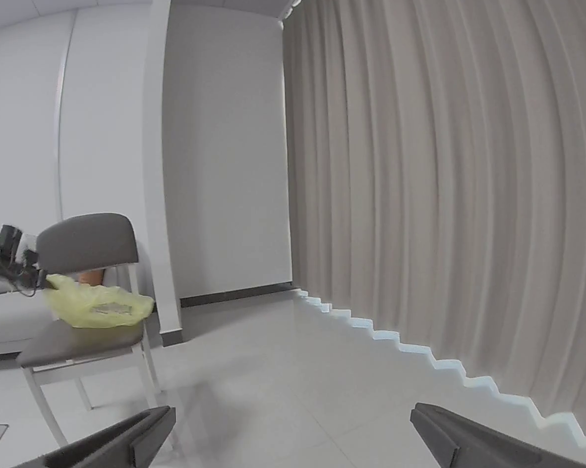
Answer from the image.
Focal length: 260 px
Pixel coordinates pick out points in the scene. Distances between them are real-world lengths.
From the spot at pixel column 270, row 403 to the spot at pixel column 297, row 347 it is 49 centimeters.
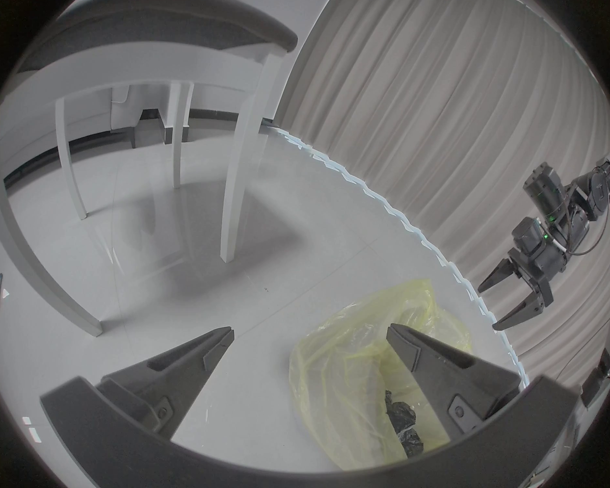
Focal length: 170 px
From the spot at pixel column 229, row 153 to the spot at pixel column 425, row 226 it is 140 centimeters.
